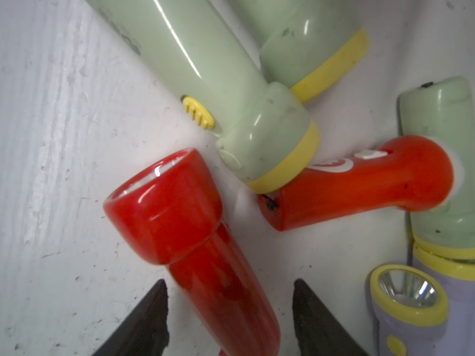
the all-red flashlight located at column 164, row 209 L/R: left
